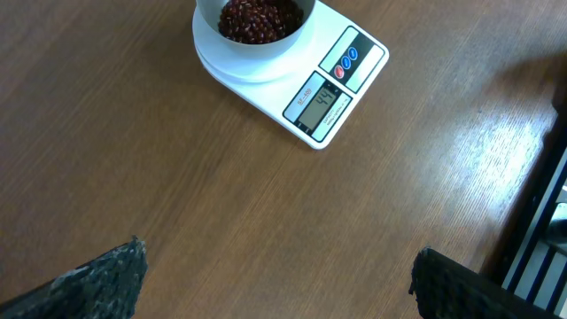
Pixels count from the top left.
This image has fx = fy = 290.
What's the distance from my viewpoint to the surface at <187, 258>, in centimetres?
31.6 cm

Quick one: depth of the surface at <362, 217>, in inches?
12.7 in

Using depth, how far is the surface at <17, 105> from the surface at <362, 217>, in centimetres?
44.0 cm

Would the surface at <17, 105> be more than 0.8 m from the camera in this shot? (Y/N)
N

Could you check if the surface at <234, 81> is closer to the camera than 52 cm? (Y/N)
Y

